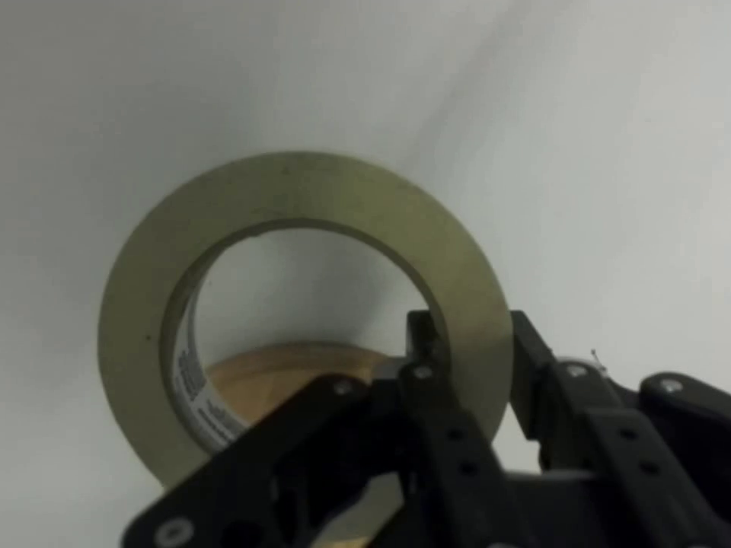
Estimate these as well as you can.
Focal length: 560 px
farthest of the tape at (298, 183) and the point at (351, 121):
the point at (351, 121)
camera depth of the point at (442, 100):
19 centimeters
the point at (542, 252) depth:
23 centimeters
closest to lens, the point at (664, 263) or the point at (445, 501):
the point at (445, 501)
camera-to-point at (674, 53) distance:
19 centimeters
